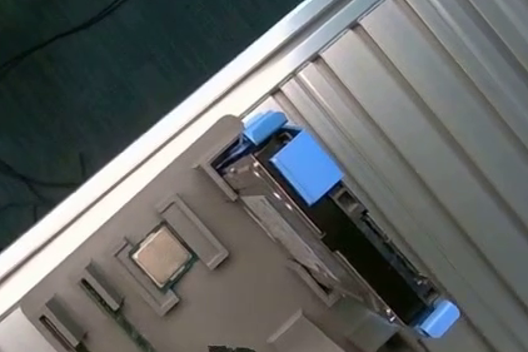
Q: Please work out how wide the processor chip is. Measure in millimeters.
A: ~35 millimeters
